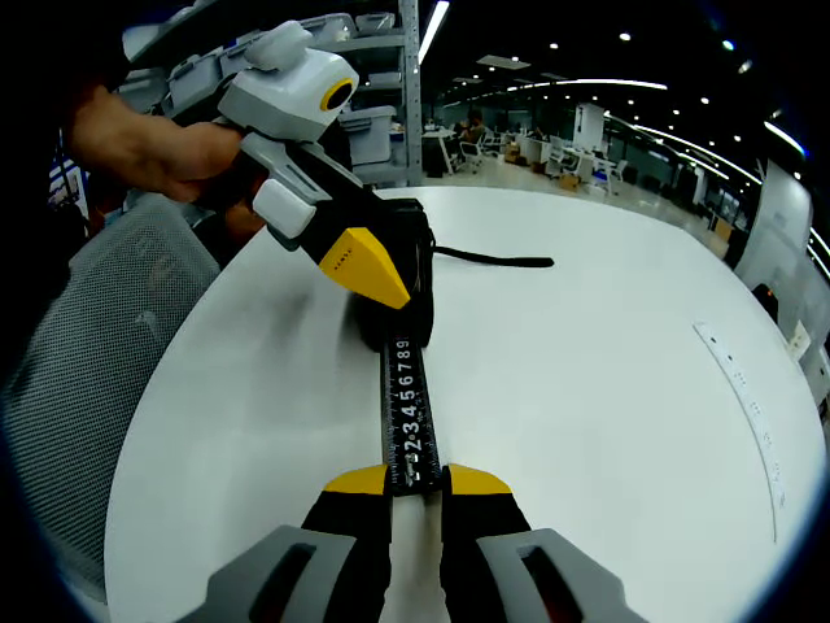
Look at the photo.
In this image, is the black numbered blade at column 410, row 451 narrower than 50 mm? Yes.
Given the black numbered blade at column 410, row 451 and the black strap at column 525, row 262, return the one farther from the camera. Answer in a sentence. Of the black numbered blade at column 410, row 451 and the black strap at column 525, row 262, the more remote from the camera is the black strap.
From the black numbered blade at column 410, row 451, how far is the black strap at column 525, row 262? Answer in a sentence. distance from the black numbered blade at column 410, row 451 to the black strap at column 525, row 262 is roughly 23 cm
